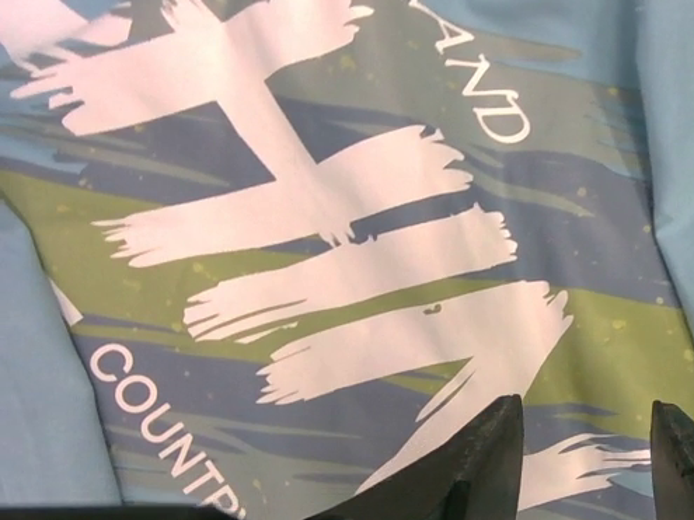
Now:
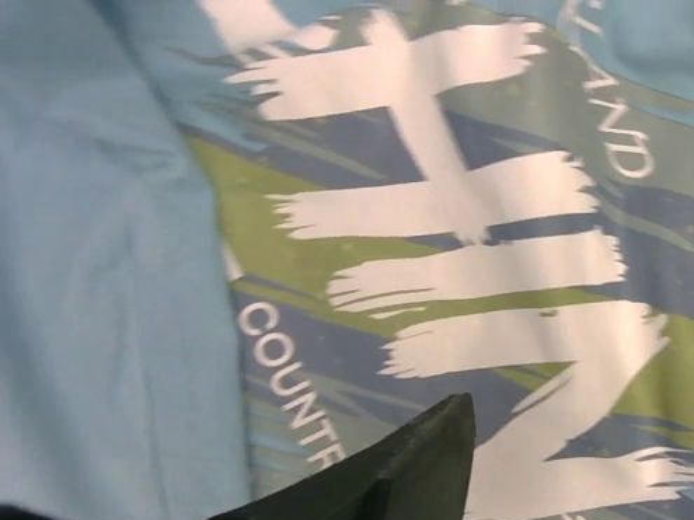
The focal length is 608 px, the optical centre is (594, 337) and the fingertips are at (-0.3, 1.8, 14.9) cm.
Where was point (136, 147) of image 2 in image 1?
out of view
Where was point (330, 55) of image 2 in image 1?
[130, 50]
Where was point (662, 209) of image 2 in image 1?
[547, 174]
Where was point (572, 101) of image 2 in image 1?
[423, 66]
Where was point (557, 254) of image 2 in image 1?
[435, 241]
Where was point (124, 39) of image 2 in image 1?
out of view
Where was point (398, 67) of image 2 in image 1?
[217, 54]
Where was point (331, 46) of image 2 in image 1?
[130, 40]
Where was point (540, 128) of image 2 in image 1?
[384, 102]
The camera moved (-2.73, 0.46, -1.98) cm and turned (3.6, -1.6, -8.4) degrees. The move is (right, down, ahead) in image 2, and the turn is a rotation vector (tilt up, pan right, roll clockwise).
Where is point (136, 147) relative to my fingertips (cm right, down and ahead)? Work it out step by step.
Same point in image 1: out of view, so can't triangulate
Depth: about 19.6 cm
Right of the camera: about -15.0 cm
Down from the camera: about -6.2 cm
From the fingertips = (right, down, depth) - fingertips = (-15.0, -6.2, 19.6) - (-0.3, 1.8, 14.9) = (-14.7, -8.0, 4.7) cm
Between the fingers? no
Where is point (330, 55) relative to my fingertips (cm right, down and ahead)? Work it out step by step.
Same point in image 1: (130, 50)
Lens distortion: small
With the camera's turn undone = (130, 50) rotated by (-3.6, 1.6, 8.4) degrees = (211, 41)
Shift in x = 211 - 330 = -119 px
Pixels from centre = 211 - 594 = -383 px
Depth = (focal length * move right - pixels from centre * move ahead) / shift = (608 * (-2.73) - (-383) * (-1.98)) / (-119) = (-1659.84 - 758.34) / (-119) = -2418.18 / (-119) = 20.3 cm
Right of the camera = (x - centre x) * depth / focal length = (330 - 594) * 20.3 / 608 = -8.8 cm
Down from the camera = (y - centre y) * depth / focal length = (55 - 337) * 20.3 / 608 = -9.4 cm
From the fingertips = (right, down, depth) - fingertips = (-8.8, -9.4, 20.3) - (-0.3, 1.8, 14.9) = (-8.5, -11.2, 5.4) cm
Between the fingers? no
